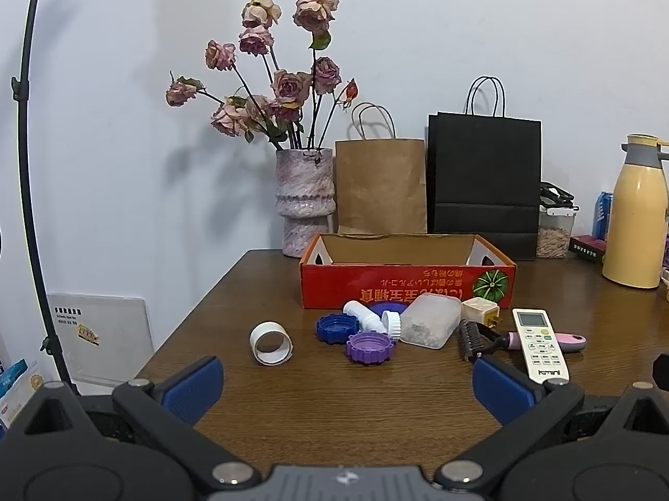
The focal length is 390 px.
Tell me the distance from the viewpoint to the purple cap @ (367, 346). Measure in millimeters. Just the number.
435
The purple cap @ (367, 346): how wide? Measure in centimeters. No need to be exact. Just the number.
5
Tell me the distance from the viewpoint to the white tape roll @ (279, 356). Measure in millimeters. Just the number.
439
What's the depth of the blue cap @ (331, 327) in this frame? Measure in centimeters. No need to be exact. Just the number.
50
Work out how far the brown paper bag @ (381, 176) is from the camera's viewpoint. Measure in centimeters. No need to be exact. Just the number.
87
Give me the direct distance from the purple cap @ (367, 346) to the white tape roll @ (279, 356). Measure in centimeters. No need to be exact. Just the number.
10
